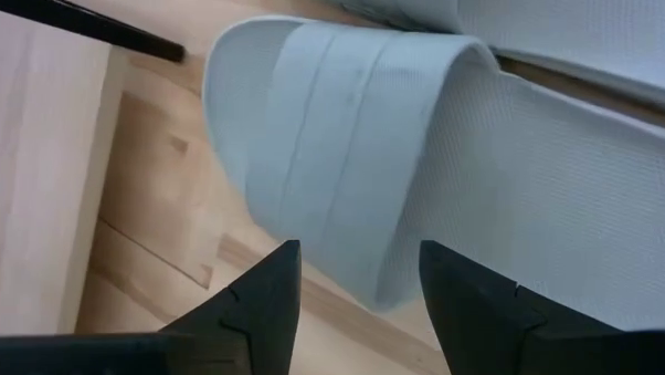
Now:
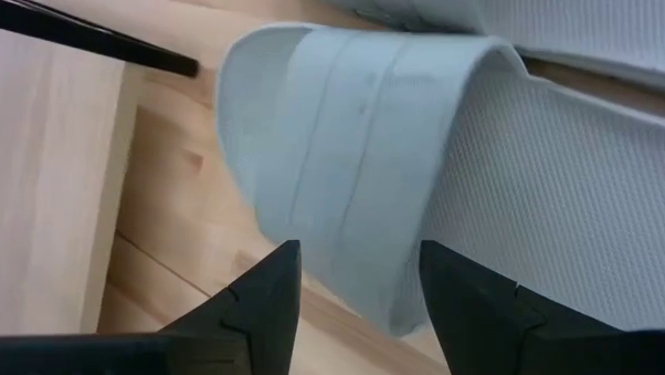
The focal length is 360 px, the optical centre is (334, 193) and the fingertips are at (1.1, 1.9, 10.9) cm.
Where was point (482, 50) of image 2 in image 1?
[459, 47]
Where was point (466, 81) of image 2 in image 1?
[445, 76]
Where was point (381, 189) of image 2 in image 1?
[368, 174]
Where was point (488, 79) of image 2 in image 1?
[464, 73]
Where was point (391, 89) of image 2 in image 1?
[376, 81]
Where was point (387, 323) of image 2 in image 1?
[373, 301]
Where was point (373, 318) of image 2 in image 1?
[360, 296]
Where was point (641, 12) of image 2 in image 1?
[601, 20]
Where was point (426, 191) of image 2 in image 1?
[408, 180]
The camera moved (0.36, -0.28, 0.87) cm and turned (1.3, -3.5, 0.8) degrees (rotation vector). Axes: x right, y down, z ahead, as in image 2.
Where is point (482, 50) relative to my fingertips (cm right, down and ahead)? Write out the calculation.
Same point in image 1: (459, 47)
Lens distortion: small
With the camera's turn undone = (459, 47) rotated by (-1.3, 3.5, -0.8) degrees = (481, 51)
Shift in x = 481 − 482 = -1 px, too small to triangulate
Depth by eye ≈ 10.3 cm
Right of the camera = (x − centre x) × depth ÷ focal length = (482 − 334) × 10.3 ÷ 360 = 4.2 cm
Down from the camera = (y − centre y) × depth ÷ focal length = (50 − 193) × 10.3 ÷ 360 = -4.1 cm
From the fingertips = (right, down, depth) − fingertips = (4.2, -4.1, 10.3) − (1.1, 1.9, 10.9) = (3.1, -6.0, -0.6) cm
Between the fingers? no
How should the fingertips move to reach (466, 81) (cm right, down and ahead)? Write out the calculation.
Same point in image 1: (445, 76)
Lens distortion: small
With the camera's turn undone = (445, 76) rotated by (-1.3, 3.5, -0.8) degrees = (467, 81)
Shift in x = 467 − 466 = 1 px, too small to triangulate
Depth by eye ≈ 9.9 cm
Right of the camera = (x − centre x) × depth ÷ focal length = (466 − 334) × 9.9 ÷ 360 = 3.6 cm
Down from the camera = (y − centre y) × depth ÷ focal length = (81 − 193) × 9.9 ÷ 360 = -3.1 cm
From the fingertips = (right, down, depth) − fingertips = (3.6, -3.1, 9.9) − (1.1, 1.9, 10.9) = (2.5, -5.0, -1.0) cm
Between the fingers? no
